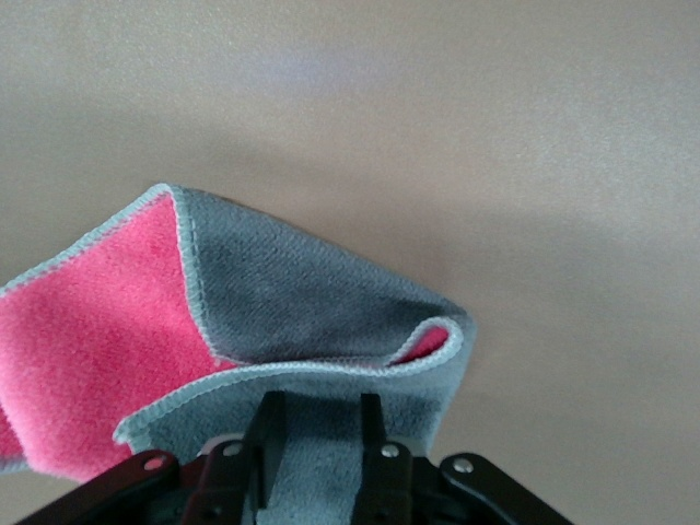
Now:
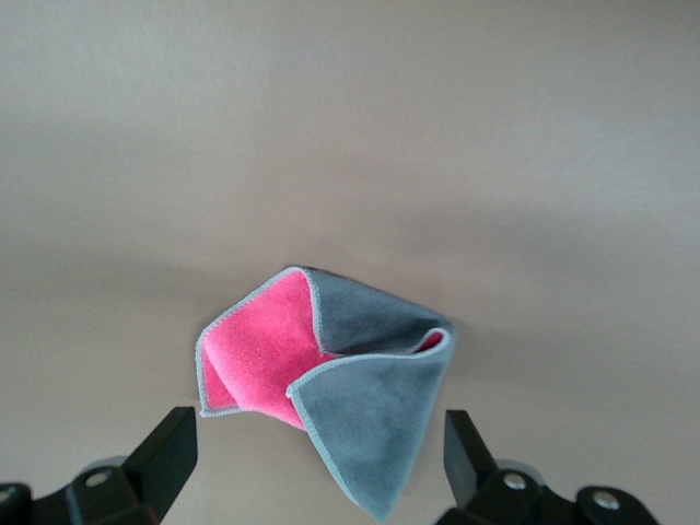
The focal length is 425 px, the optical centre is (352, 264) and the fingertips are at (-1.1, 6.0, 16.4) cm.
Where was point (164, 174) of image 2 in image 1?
out of view
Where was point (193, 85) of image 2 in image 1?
out of view
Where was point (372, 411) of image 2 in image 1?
[306, 476]
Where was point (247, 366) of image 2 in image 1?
[51, 380]
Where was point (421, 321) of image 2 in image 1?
[408, 305]
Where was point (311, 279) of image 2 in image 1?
[181, 206]
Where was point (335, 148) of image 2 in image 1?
out of view
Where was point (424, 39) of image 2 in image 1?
out of view
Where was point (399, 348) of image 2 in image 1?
[364, 355]
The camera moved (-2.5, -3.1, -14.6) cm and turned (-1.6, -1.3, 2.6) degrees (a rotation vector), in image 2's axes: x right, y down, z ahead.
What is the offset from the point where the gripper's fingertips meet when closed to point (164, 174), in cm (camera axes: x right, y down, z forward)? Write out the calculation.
Same point in image 1: out of view, so can't triangulate
Estimated depth ≈ 28.1 cm
Right of the camera ≈ -12.6 cm
Down from the camera ≈ -6.0 cm
Offset = (right, down, depth) − fingertips = (-12.6, -6.0, 28.1) − (-1.1, 6.0, 16.4) = (-11.5, -12.0, 11.7) cm
Between the fingers? no
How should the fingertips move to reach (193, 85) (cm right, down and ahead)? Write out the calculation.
Same point in image 1: out of view, so can't triangulate
Estimated depth ≈ 26.6 cm
Right of the camera ≈ -10.1 cm
Down from the camera ≈ -11.3 cm
Offset = (right, down, depth) − fingertips = (-10.1, -11.3, 26.6) − (-1.1, 6.0, 16.4) = (-9.0, -17.3, 10.2) cm
Between the fingers? no
